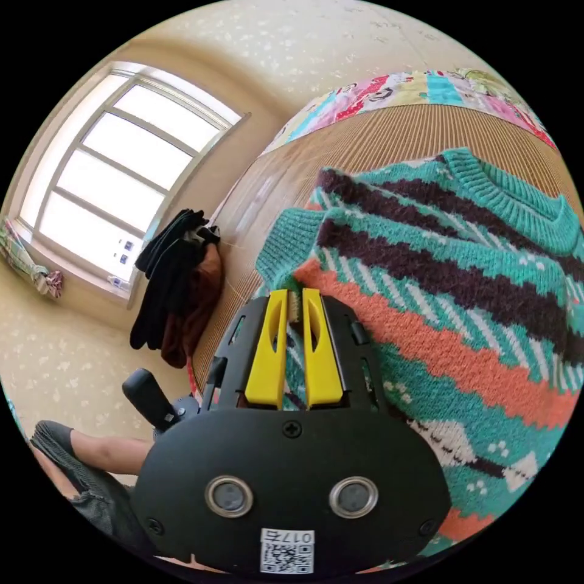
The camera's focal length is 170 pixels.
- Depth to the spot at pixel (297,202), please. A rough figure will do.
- 30 cm
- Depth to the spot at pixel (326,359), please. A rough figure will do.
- 7 cm
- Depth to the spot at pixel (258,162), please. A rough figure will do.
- 71 cm
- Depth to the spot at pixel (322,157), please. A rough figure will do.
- 31 cm
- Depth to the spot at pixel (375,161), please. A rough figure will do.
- 20 cm
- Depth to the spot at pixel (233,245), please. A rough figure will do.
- 46 cm
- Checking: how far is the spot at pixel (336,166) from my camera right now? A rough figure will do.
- 26 cm
